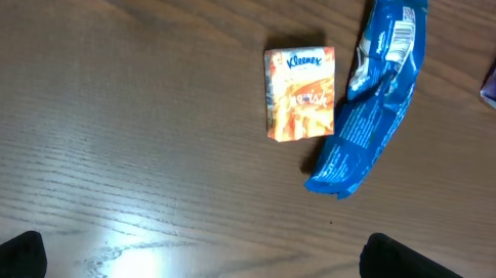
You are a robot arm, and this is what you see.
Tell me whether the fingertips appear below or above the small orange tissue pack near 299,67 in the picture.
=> The fingertips appear below the small orange tissue pack near 299,67 in the picture.
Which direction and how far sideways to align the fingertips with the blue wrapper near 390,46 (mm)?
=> For the blue wrapper near 390,46: 157 millimeters to the right.
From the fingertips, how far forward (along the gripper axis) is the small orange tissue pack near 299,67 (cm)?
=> Around 18.6 centimeters forward.
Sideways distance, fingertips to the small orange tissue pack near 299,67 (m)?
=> Probably 0.078 meters to the right.
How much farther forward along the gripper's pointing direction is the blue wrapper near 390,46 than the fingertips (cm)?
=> That'd be 20.7 centimeters.
